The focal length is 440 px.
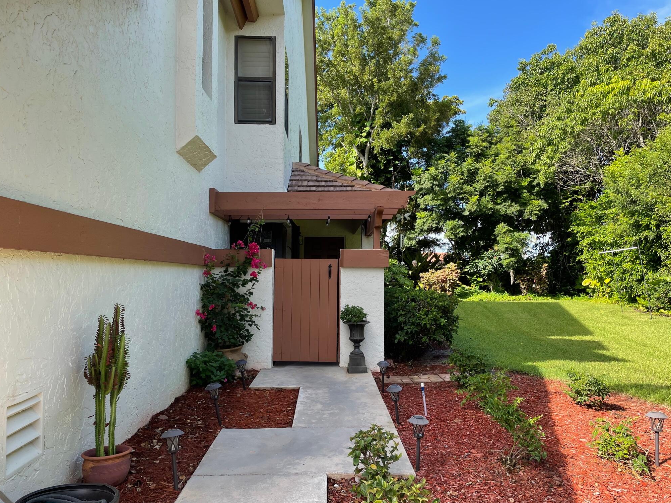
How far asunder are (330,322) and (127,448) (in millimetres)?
4123

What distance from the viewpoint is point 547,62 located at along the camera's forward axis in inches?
771

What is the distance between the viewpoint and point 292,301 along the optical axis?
710 centimetres

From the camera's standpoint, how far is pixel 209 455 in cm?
370

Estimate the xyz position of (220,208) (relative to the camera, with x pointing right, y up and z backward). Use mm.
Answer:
(-1818, 684, -6907)

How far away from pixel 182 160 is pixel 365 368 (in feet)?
12.9

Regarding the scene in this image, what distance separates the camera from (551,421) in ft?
15.4

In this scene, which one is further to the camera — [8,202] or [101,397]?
[101,397]

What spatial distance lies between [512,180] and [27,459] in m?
18.2

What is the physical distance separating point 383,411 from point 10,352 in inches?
140

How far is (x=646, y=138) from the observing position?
593 inches

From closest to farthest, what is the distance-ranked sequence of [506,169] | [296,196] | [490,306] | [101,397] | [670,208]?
1. [101,397]
2. [296,196]
3. [670,208]
4. [490,306]
5. [506,169]

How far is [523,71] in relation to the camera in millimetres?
20555

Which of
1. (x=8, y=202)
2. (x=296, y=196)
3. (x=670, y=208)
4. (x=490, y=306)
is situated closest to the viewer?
(x=8, y=202)

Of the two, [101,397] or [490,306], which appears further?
[490,306]

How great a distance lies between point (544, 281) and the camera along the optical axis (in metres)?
18.1

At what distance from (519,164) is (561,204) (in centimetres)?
243

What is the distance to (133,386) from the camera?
4.04m

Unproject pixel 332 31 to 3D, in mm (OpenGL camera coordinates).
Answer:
(-190, 12721, -25215)

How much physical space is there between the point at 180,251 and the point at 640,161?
544 inches

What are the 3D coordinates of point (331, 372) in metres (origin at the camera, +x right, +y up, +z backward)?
(-0.06, -1.84, -6.61)

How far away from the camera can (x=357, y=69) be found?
77.4 ft

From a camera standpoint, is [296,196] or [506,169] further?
[506,169]
